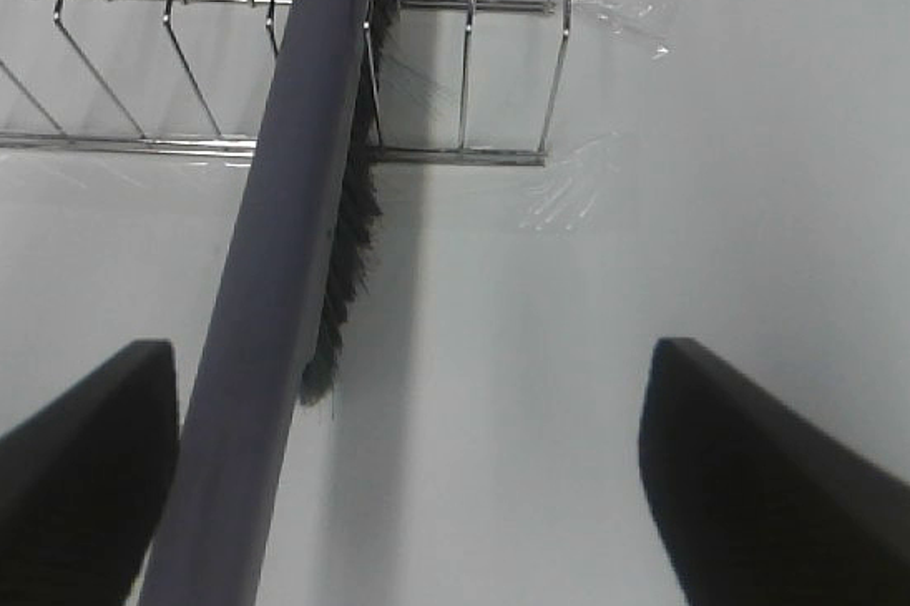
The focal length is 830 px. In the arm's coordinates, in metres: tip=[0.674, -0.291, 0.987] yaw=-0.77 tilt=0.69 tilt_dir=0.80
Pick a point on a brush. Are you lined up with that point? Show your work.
Brush: at (286, 248)
Spot straight below the gripper: (397, 443)
Offset right in the image ≈ -0.035 m
Offset up in the image ≈ 0.054 m
Image right, in the arm's axes = (cos(yaw), sin(yaw)) = (cos(-0.77), sin(-0.77)) = (0.718, -0.696)
Image up, in the arm's axes = (-sin(yaw), cos(yaw)) = (0.696, 0.718)
Move = offset right * image right + offset up * image up = -0.035 * (0.718, -0.696) + 0.054 * (0.696, 0.718) = (0.012, 0.063) m
New position = tip + move = (0.674, -0.291) + (0.012, 0.063) = (0.686, -0.228) m
Distance to move = sqrt(0.012^2 + 0.063^2) = 0.064 m
Lined up (within 0.02 m)? 0.064 >= 0.02, so no
